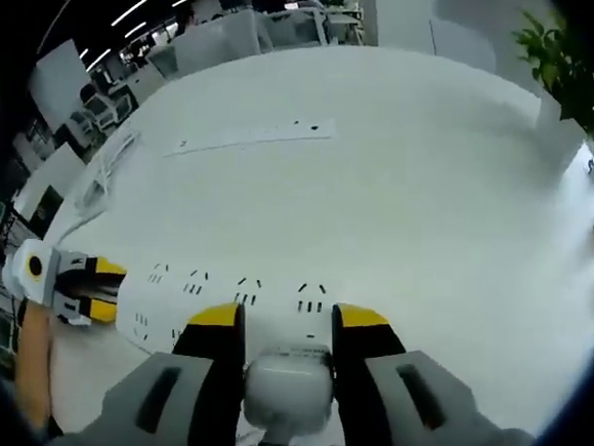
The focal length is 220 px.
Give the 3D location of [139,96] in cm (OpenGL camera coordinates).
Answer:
(-203.3, 162.0, -190.8)

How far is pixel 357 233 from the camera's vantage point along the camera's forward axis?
19.9 centimetres

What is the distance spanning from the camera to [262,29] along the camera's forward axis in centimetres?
112.2

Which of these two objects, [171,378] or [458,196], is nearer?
[171,378]

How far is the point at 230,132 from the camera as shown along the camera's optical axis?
1.067 ft

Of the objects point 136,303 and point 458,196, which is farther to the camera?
point 458,196

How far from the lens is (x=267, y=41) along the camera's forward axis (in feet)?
3.98

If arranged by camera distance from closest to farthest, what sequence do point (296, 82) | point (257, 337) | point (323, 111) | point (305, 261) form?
1. point (257, 337)
2. point (305, 261)
3. point (323, 111)
4. point (296, 82)

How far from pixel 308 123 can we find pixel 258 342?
29.5cm

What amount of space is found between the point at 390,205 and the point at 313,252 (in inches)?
3.70

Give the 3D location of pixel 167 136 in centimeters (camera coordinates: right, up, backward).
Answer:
(-27.1, 17.9, -37.1)

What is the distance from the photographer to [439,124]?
0.906ft

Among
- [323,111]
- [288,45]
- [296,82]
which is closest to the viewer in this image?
[323,111]

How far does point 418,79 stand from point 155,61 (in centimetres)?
182.0

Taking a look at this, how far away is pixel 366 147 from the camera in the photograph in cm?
26.1

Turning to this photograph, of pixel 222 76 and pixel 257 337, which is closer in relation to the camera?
pixel 257 337

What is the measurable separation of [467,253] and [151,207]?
0.39m

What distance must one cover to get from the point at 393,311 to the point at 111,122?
10.844 feet

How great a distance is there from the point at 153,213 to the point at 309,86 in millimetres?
379

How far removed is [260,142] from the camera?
0.971 feet

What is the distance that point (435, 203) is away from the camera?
0.20 meters

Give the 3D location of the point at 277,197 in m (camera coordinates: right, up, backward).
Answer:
(-0.022, 0.028, -0.234)

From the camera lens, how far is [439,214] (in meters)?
0.19
